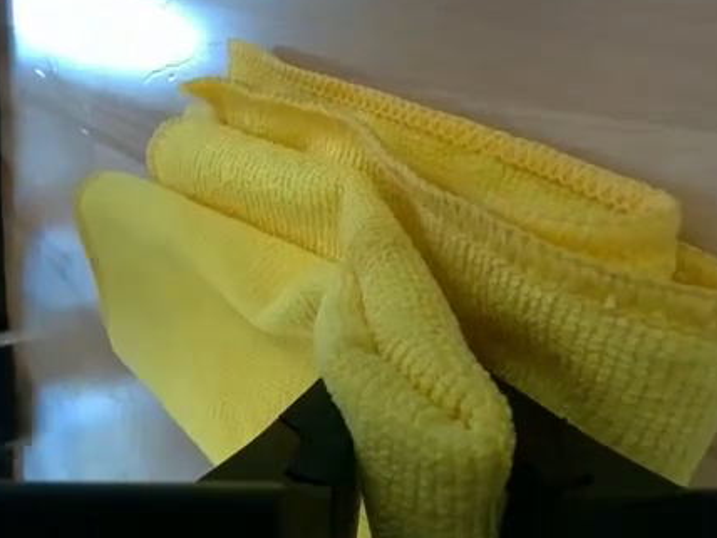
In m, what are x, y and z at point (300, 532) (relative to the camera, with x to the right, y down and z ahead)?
(-0.004, 0.017, 0.035)

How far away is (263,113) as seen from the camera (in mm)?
138

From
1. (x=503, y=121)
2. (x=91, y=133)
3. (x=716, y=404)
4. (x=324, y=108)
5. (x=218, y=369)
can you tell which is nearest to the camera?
(x=716, y=404)

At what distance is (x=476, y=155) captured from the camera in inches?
3.96

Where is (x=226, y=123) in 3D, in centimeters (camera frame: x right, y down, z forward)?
(-3.6, -4.0, 15.1)

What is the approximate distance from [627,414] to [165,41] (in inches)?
6.89

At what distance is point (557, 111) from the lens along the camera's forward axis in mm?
90

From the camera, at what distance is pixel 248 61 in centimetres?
14.1

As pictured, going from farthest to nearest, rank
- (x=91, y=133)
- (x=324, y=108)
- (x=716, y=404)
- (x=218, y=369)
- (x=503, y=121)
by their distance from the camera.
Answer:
1. (x=91, y=133)
2. (x=218, y=369)
3. (x=324, y=108)
4. (x=503, y=121)
5. (x=716, y=404)

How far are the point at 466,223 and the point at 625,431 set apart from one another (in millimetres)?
43

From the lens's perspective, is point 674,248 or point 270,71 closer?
point 674,248

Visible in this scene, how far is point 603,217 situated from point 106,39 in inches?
8.21

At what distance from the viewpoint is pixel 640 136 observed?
8.1 centimetres

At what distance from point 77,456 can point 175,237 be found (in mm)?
198

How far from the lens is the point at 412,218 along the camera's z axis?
4.15 inches

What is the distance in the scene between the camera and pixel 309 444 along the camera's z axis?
2.56 inches

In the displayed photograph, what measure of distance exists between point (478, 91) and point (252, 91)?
0.216ft

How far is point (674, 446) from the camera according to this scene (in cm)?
8.0

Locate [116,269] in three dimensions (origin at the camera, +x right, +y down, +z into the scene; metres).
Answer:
(-0.088, 0.000, 0.196)

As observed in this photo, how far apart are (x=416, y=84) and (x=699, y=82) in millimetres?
51

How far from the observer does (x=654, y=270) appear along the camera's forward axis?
0.08 meters

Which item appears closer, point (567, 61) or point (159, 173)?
point (567, 61)

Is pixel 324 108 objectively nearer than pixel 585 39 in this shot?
No
